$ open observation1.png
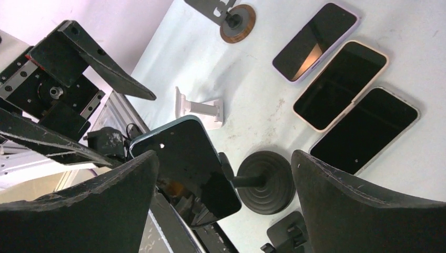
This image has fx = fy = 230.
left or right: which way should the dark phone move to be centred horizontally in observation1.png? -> left
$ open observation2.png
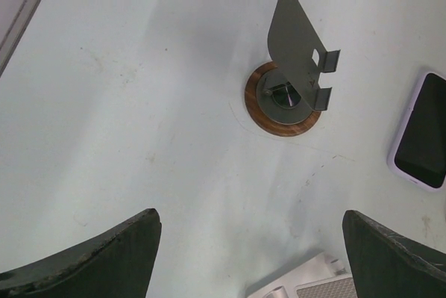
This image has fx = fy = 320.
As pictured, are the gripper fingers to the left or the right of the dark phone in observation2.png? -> left
